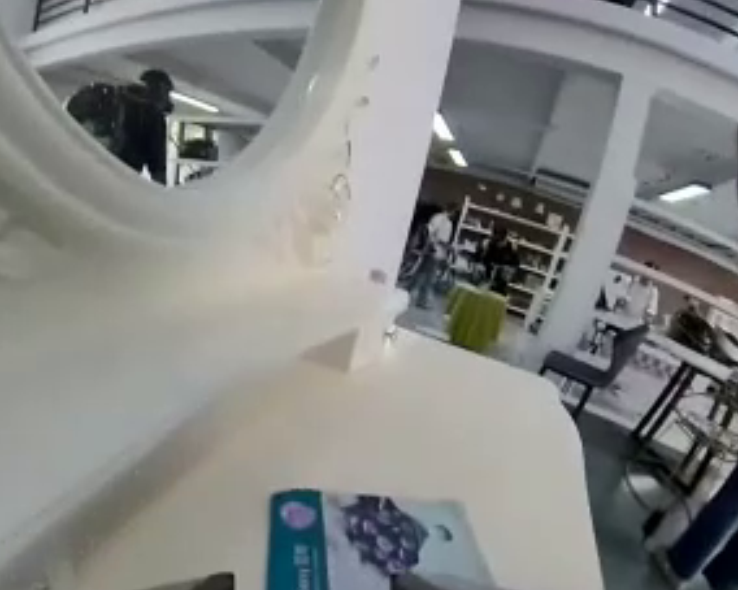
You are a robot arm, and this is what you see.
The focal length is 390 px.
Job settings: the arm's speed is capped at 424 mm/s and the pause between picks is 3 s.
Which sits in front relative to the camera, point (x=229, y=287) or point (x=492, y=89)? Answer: point (x=229, y=287)
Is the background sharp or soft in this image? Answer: The background is soft and lacking in fine detail.
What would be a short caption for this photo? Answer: Packet on a cream tabletop
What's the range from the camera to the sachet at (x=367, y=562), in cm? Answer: 20.5
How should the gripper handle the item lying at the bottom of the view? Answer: Grip it gently by its edges so it doesn't get crushed or creased.
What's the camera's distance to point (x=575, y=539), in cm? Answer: 27.6
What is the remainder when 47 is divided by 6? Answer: The remainder is 5, because 6 times 7 is 42 and 47 minus 42 is 5.
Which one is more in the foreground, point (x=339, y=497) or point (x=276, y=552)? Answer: point (x=276, y=552)
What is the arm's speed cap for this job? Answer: The arm's speed is capped at 424 mm/s.
